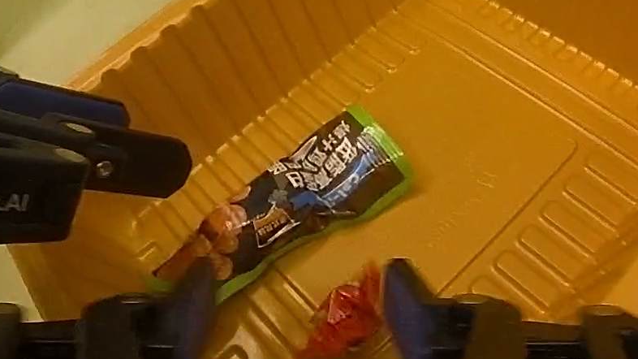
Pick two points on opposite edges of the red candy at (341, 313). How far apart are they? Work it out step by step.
Physical size ≈ 2.1 cm
Endpoints: (328, 295), (362, 342)
Size in the image = sqrt((362 - 328)^2 + (342 - 295)^2) = 58 px
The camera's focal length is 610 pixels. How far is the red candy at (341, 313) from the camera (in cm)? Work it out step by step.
Distance = focal length * physical size / size in the image = 610 * 2.1 / 58 = 22.1 cm
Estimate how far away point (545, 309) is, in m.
0.200
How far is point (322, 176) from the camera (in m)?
0.238
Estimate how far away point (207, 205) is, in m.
0.265
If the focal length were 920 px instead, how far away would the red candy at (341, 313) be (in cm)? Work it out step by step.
Distance = focal length * physical size / size in the image = 920 * 2.1 / 58 = 33.3 cm
